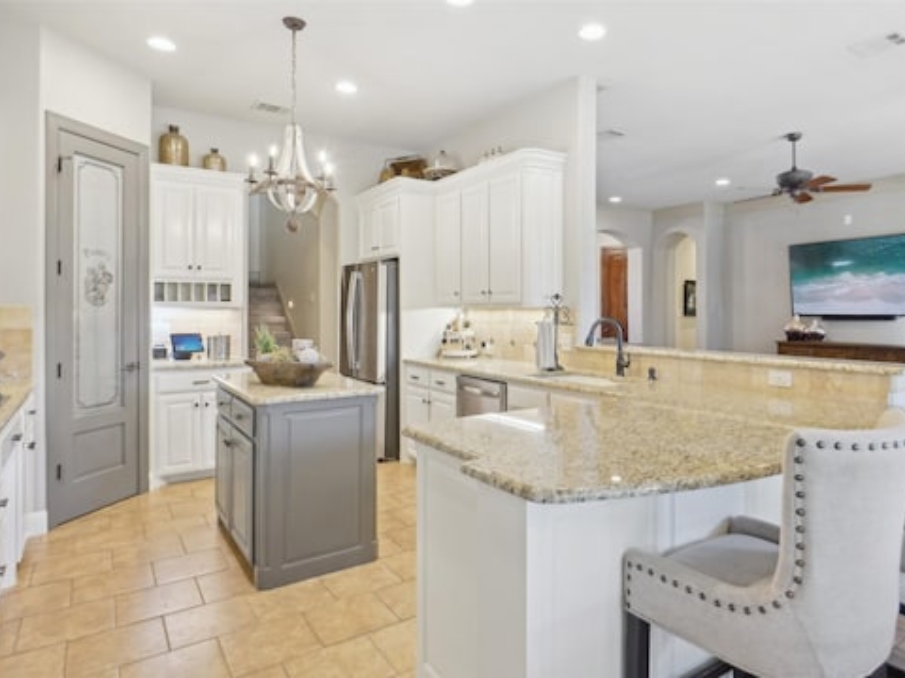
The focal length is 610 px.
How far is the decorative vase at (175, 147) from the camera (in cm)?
489.5
